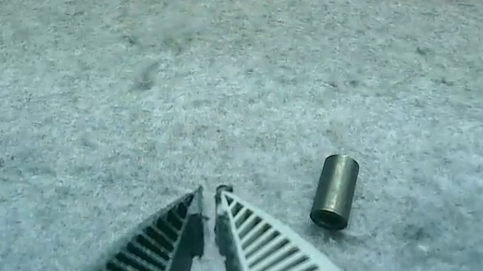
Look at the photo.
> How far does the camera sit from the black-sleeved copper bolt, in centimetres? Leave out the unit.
19.8
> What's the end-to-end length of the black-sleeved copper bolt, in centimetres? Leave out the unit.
3.9
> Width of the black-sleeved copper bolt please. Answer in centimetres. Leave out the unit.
1.7
